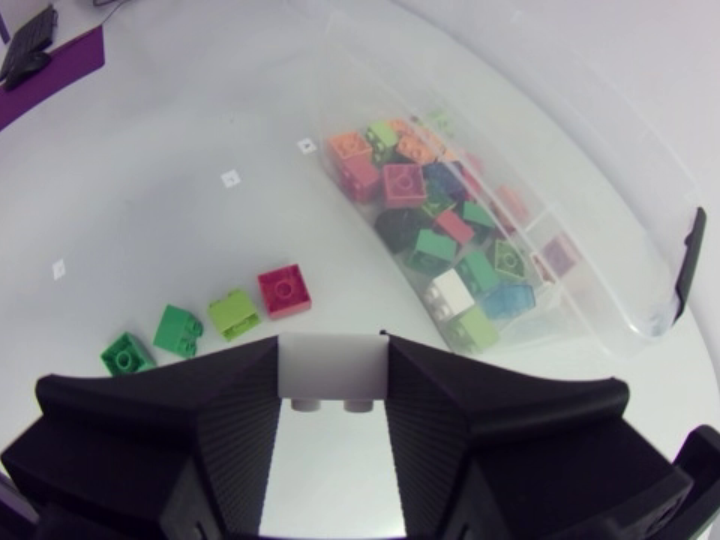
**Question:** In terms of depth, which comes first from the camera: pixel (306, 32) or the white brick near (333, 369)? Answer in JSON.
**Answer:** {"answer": "white brick near (333, 369)"}

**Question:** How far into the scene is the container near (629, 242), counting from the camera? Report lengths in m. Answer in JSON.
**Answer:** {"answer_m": 0.35}

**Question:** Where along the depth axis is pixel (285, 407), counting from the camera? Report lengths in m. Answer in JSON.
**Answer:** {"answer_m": 0.23}

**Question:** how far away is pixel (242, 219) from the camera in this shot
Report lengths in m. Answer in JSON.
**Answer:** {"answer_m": 0.28}

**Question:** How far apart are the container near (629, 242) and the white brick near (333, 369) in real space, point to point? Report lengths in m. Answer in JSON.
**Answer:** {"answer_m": 0.46}

